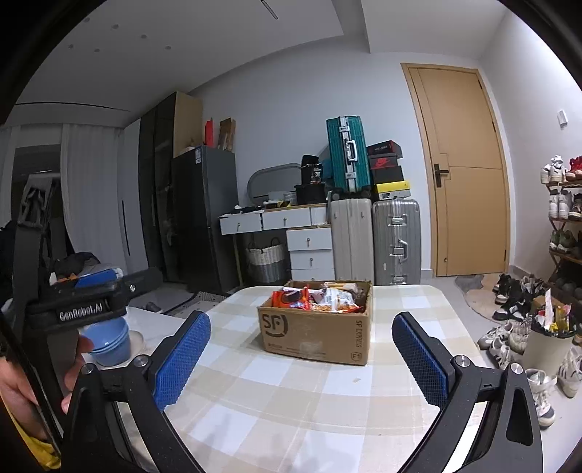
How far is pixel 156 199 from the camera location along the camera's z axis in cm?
226.4

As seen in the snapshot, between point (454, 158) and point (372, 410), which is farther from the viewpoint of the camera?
point (454, 158)

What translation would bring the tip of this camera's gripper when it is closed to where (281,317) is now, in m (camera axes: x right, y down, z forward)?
(-0.036, 0.077, 0.249)

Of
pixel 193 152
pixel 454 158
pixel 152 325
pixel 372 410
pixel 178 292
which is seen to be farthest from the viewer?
pixel 178 292

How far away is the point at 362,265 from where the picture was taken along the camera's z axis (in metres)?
1.593

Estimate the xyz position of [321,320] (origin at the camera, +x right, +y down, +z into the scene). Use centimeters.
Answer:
(3.1, 11.1, 35.3)

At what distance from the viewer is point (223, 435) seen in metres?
0.201

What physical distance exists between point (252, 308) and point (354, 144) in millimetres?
1405

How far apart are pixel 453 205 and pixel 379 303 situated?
1.762 m

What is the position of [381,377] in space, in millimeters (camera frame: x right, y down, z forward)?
(123, 195, 295)

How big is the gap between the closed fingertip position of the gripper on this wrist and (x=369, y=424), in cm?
21.2

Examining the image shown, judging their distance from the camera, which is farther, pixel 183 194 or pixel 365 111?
pixel 183 194

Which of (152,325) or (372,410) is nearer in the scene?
(372,410)

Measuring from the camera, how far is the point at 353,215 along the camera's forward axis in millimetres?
1545

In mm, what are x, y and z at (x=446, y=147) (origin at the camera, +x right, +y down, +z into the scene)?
(1373, -991, 1625)

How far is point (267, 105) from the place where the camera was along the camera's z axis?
2072mm

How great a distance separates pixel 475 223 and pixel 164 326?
8.034 feet

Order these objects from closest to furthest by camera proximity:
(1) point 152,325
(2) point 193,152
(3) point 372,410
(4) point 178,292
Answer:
1. (3) point 372,410
2. (1) point 152,325
3. (2) point 193,152
4. (4) point 178,292

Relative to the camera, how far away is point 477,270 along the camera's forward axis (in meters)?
1.723

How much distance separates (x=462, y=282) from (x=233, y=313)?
193.2 cm

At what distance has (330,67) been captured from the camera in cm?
177.8

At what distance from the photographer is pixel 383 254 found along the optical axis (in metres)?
1.521

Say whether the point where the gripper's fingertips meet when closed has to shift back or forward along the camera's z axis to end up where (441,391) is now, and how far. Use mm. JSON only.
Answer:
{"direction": "back", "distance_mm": 73}

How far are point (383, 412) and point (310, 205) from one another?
154.9 centimetres

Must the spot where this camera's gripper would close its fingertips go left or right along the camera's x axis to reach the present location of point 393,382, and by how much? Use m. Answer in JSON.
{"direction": "right", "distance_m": 0.136}

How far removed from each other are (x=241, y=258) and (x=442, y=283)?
1886 mm

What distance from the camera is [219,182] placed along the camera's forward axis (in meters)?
2.037
